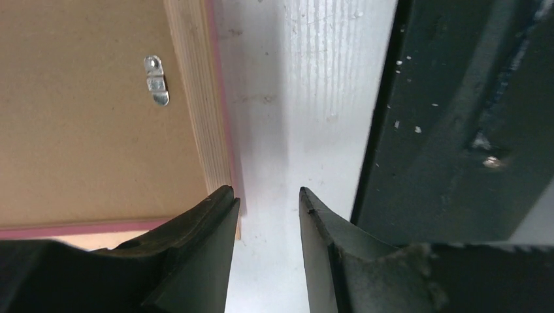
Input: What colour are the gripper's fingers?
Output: The gripper's fingers are black.
Input: Tell which is farther away: the spot at pixel (186, 65) or the spot at pixel (457, 130).
Output: the spot at pixel (457, 130)
Input: What distance separates the small metal clip at pixel (155, 79) from the camera?
Output: 0.132 m
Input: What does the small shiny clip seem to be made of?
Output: Silvery metal
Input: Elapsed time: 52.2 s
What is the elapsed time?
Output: The elapsed time is 52.2 s.
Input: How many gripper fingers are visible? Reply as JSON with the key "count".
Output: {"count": 2}
